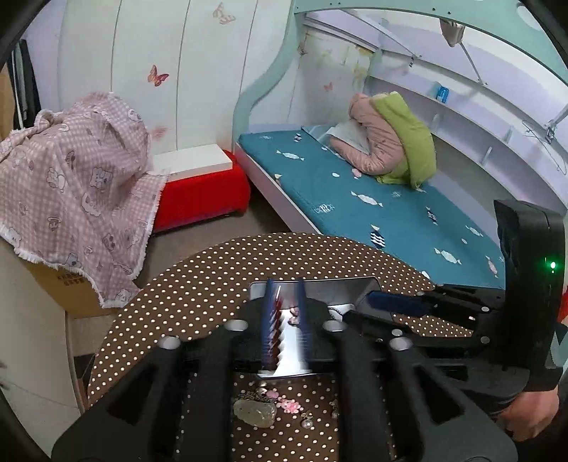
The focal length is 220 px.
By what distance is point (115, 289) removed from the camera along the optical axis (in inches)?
23.39

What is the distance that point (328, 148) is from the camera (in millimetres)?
1404

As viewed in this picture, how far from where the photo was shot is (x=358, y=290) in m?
0.243

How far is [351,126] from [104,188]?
4.558ft

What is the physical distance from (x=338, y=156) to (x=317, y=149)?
0.472ft

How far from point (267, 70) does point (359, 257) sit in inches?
52.29

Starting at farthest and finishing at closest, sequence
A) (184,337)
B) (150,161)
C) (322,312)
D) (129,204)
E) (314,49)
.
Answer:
1. (314,49)
2. (150,161)
3. (129,204)
4. (184,337)
5. (322,312)

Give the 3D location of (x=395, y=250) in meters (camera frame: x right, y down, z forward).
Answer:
(0.442, 0.085, 0.786)

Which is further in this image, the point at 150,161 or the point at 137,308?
the point at 150,161

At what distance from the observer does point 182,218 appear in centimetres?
113.2

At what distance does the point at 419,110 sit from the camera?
122.3 cm

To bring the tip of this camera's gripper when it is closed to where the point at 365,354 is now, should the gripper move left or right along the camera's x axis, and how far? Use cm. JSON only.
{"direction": "right", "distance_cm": 2.6}

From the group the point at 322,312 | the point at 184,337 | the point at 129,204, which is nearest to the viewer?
the point at 322,312

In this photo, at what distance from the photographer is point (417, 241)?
2.795 feet

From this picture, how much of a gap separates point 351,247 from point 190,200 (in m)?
0.983

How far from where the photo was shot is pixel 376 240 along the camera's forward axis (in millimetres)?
810

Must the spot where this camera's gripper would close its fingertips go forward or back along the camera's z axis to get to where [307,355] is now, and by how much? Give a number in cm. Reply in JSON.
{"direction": "back", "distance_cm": 6.5}

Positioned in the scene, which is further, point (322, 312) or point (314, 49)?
point (314, 49)

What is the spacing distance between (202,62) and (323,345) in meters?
1.366

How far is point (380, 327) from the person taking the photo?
0.415 ft

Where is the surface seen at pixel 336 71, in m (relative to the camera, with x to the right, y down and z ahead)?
(0.399, -1.208, 1.329)

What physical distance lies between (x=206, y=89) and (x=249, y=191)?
69.5 cm

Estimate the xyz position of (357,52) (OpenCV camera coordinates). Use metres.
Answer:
(0.593, -1.419, 1.256)

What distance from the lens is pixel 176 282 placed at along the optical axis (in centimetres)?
25.4

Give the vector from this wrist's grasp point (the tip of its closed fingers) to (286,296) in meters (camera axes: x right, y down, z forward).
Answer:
(0.003, 0.039, 0.099)

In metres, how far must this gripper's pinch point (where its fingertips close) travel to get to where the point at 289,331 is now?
0.132

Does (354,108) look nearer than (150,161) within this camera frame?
No
